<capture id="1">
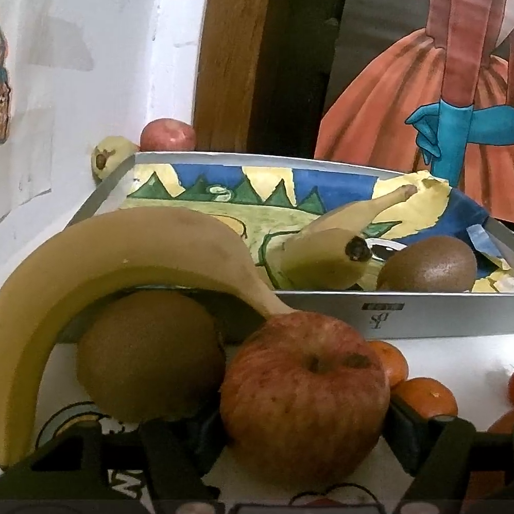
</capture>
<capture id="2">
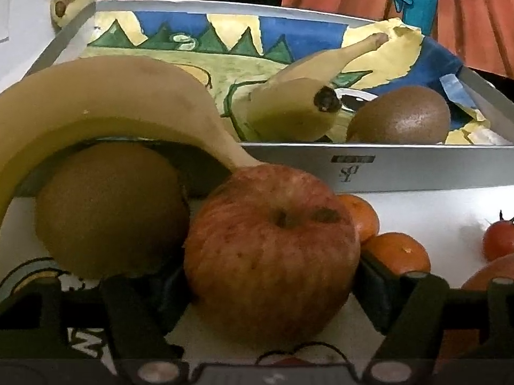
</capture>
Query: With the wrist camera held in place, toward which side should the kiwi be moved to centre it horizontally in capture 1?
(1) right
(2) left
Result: (1)
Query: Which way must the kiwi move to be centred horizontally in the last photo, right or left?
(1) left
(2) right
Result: (2)
